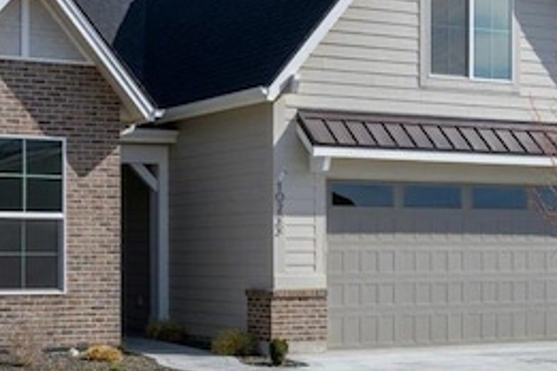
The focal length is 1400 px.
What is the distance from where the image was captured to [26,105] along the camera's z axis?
19.0 metres

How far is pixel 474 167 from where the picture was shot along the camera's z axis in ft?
71.7

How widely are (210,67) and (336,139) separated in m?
3.16

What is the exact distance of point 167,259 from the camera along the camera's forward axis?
22.7 meters

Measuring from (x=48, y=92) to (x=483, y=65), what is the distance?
710 centimetres

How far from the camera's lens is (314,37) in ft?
65.5

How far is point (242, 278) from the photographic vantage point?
20.8 meters

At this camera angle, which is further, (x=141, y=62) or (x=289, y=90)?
(x=141, y=62)

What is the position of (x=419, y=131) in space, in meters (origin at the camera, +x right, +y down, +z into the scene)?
(2.11, -0.82, 21.13)

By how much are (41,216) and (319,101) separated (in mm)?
4441

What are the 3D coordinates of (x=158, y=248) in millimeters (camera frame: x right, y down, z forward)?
(-1923, 1012, 22475)

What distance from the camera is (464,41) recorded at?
22.0m

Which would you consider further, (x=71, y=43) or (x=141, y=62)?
(x=141, y=62)

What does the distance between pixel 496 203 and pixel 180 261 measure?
517cm

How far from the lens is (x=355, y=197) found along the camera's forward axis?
68.8ft

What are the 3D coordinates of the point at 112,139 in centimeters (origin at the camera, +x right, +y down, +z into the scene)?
(-236, -65, 1978)

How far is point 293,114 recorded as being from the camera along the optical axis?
20.3m

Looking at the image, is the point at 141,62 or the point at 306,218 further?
the point at 141,62

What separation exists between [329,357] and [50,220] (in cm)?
440

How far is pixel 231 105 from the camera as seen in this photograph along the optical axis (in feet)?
67.6

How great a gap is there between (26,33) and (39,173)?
1941 mm
